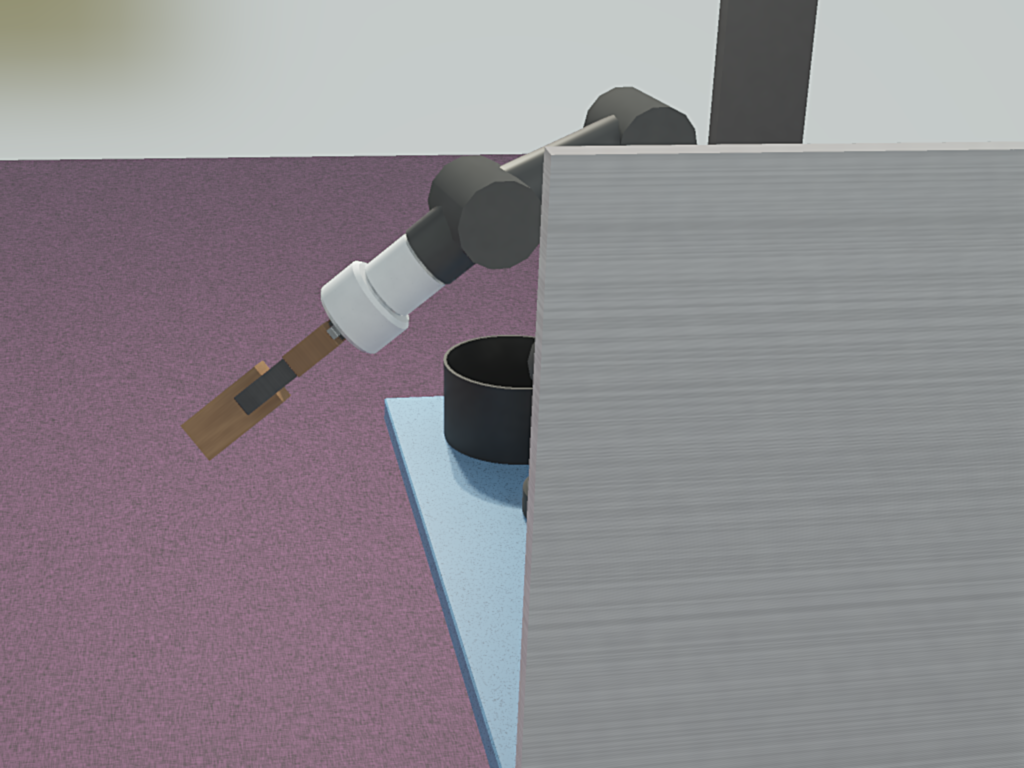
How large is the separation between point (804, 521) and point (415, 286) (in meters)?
0.494

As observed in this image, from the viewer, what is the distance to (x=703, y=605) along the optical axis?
116.5cm

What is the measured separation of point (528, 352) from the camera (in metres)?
1.985

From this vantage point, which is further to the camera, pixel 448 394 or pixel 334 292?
pixel 448 394

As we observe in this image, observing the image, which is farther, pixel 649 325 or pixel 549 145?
pixel 549 145

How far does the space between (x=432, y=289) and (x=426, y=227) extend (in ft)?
0.193

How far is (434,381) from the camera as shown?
4278mm

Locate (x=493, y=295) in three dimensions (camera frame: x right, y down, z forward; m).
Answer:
(-0.056, -0.266, 4.918)

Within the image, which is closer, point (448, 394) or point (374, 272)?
point (374, 272)

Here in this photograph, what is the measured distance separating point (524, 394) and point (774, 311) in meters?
0.763

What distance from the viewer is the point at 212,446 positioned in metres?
1.568

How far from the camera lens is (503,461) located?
1863mm

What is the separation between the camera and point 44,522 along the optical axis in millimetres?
3474

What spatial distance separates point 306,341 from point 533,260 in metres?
3.760

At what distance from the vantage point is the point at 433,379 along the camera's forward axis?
429.0 centimetres

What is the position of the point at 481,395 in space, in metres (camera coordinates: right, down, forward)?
(-0.034, 0.013, 1.839)

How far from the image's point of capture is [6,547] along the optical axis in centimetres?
336.7

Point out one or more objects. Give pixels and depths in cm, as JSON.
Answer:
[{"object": "block", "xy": [229, 415], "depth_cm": 156.2}]
